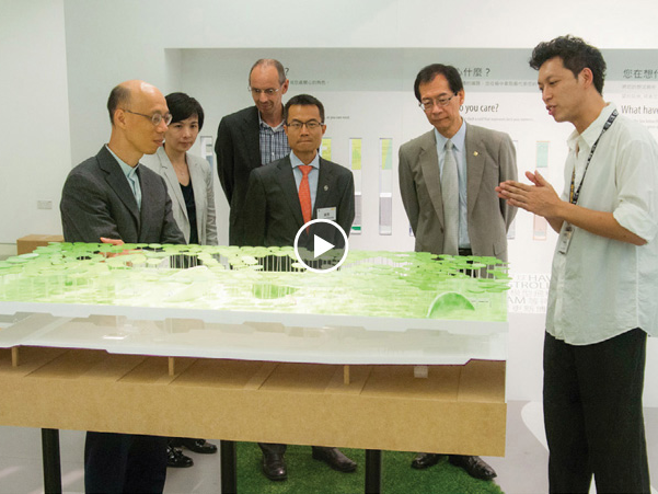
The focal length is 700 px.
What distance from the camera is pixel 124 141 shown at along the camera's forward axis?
2.99 m

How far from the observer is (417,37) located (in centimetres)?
427

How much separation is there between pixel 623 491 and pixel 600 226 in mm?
956

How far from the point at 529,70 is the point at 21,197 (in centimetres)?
753

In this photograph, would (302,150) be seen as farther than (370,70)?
No

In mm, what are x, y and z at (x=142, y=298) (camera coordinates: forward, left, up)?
(2156, 577, -160)

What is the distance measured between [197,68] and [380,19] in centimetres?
125

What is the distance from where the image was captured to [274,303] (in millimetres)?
2102

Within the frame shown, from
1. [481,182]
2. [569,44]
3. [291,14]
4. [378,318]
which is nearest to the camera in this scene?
[378,318]

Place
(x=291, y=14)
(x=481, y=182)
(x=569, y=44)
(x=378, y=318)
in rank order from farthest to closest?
(x=291, y=14), (x=481, y=182), (x=569, y=44), (x=378, y=318)

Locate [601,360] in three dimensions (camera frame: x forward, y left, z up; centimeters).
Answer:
(249, -97, -40)

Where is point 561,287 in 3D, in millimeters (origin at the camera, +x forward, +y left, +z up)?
(2616, -868, -152)

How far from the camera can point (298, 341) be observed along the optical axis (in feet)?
7.01

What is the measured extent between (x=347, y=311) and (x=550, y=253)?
292 centimetres

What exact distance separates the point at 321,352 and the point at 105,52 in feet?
10.4

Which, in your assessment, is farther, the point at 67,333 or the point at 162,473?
the point at 162,473

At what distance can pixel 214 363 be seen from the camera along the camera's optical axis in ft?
7.36

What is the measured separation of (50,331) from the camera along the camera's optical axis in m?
2.27

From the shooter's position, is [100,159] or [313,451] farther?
[313,451]

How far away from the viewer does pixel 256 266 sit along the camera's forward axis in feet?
8.28

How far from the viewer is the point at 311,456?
3.75 meters

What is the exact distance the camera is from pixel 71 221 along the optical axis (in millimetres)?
2895

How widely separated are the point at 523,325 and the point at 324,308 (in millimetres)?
2855
